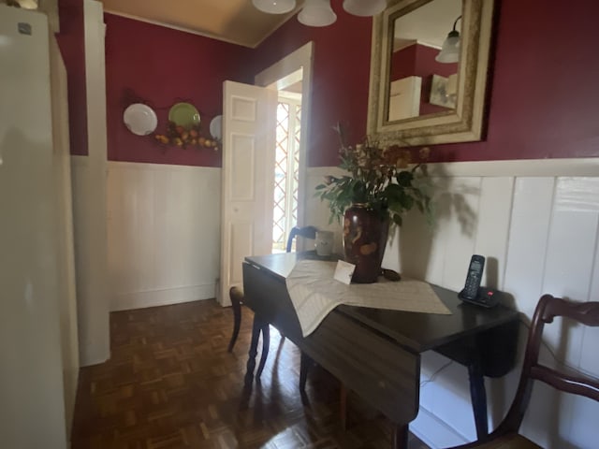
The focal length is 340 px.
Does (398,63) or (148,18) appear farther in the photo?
(148,18)

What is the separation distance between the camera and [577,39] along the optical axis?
101cm

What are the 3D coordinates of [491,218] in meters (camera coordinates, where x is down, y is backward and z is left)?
(-0.02, -1.24, -0.70)

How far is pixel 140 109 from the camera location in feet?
8.88

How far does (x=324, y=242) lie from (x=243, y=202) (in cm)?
131

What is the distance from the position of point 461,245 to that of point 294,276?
686 mm

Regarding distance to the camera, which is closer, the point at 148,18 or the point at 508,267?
the point at 508,267

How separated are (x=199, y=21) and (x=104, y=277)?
2072 mm

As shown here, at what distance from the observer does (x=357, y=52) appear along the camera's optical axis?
6.23ft

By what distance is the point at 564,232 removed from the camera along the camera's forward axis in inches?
41.3

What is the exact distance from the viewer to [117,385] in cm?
184

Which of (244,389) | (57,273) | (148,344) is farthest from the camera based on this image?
(148,344)

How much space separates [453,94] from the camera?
4.46 feet

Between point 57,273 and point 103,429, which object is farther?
point 103,429

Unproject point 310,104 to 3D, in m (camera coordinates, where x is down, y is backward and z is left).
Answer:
(-0.80, -2.28, -0.07)

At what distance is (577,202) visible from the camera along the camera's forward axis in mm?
1018

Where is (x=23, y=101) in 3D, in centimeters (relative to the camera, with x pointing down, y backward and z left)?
(-39, -109, 88)

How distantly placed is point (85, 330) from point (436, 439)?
6.43 ft

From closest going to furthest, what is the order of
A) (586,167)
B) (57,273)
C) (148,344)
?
(586,167) < (57,273) < (148,344)

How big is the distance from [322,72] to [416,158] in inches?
39.8

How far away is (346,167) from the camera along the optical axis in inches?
55.4

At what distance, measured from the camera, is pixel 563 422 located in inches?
42.0

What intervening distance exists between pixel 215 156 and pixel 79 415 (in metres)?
2.15
